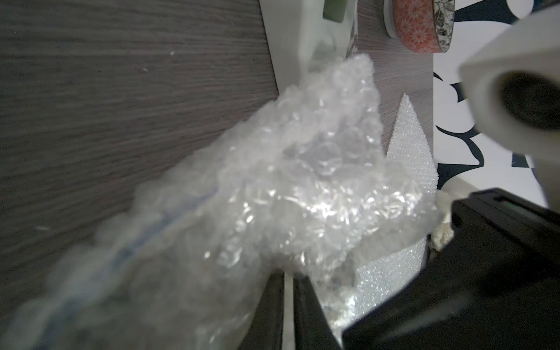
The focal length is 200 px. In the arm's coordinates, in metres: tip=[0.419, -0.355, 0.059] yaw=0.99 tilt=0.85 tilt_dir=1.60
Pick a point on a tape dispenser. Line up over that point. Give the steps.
Tape dispenser: at (288, 39)
Where the gripper would land: (243, 255)
Error right in the image ≈ 0.017 m
Error up in the image ≈ 0.120 m
Image right, in the arm's axes = (cos(yaw), sin(yaw)) = (cos(0.99), sin(0.99)) = (0.549, 0.836)
Image up, in the arm's axes = (-sin(yaw), cos(yaw)) = (-0.836, 0.549)
Move = error right * image right + error up * image up = 0.017 * (0.549, 0.836) + 0.120 * (-0.836, 0.549) = (-0.091, 0.080) m
Goal = tip + move = (0.419, -0.355) + (-0.091, 0.080) = (0.328, -0.275) m
Distance to move = sqrt((-0.091)^2 + 0.080^2) = 0.121 m
Lined up to begin with (within 0.02 m)? 0.121 >= 0.02, so no
